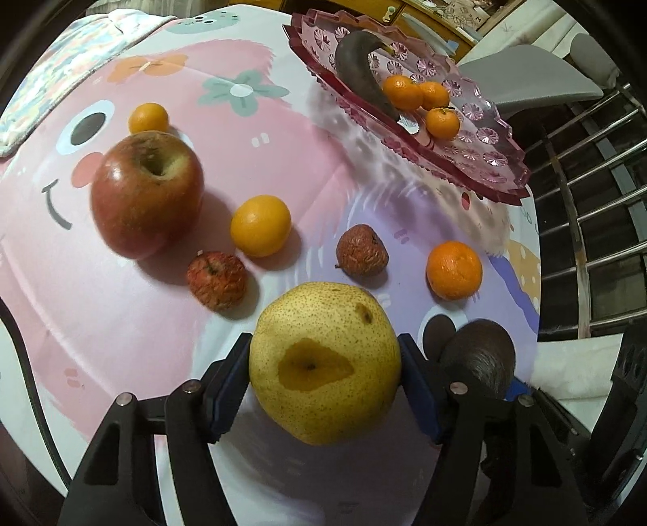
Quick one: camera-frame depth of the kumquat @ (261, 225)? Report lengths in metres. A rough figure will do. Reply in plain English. Measured from the camera, the kumquat @ (261, 225) is 0.12 m away.
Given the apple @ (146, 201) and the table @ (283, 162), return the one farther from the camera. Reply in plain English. Of the apple @ (146, 201) and the table @ (283, 162), the one with the larger depth is the table.
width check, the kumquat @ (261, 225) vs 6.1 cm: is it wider No
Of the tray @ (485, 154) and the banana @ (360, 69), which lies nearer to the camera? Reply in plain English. Of the tray @ (485, 154) and the banana @ (360, 69), the shallower in depth is the banana.
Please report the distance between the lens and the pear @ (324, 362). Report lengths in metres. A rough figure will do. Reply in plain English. The pear @ (324, 362) is at a depth of 0.09 m.
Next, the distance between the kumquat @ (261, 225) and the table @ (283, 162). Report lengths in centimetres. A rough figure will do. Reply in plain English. The 3D distance between the kumquat @ (261, 225) and the table @ (283, 162) comes to 7 cm.
